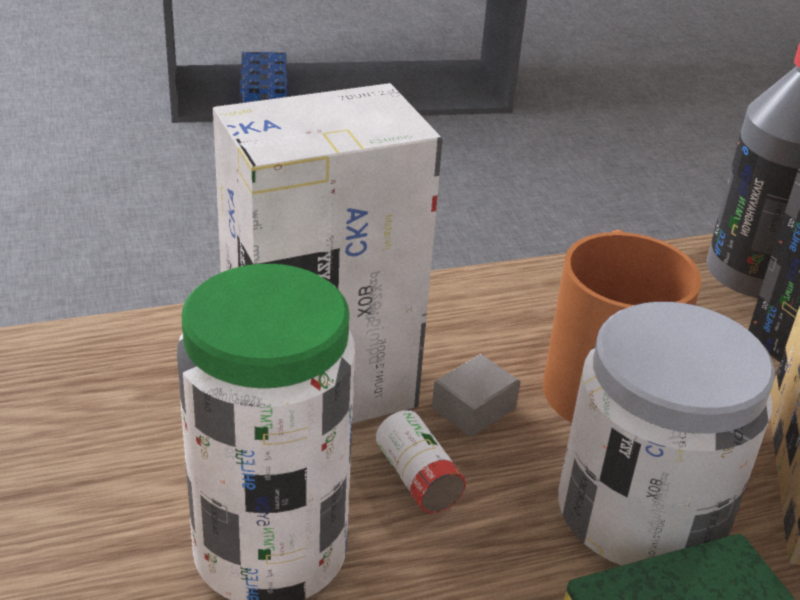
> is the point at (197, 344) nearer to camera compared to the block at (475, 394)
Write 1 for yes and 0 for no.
1
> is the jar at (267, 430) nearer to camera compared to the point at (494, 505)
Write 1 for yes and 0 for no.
1
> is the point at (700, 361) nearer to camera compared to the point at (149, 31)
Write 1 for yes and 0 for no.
1
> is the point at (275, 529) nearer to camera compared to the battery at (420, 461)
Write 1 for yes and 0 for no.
1
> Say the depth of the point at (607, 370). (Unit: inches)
19 inches.
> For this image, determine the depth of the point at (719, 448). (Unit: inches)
18 inches.
